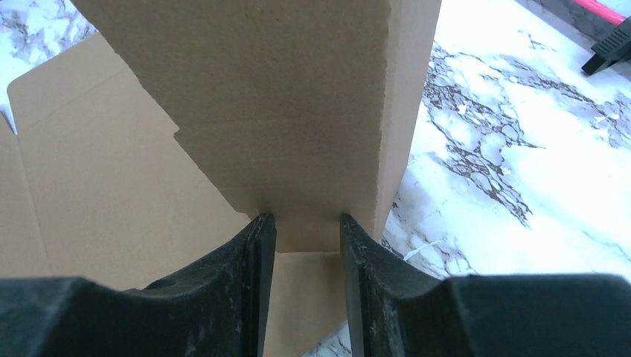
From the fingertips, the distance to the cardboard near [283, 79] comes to 8.5 cm.
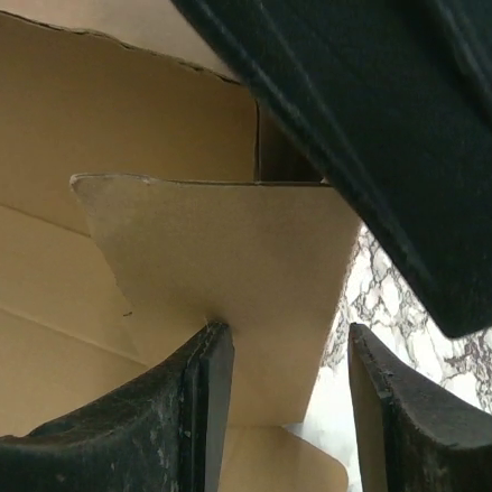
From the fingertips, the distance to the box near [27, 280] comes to 18.5 cm.
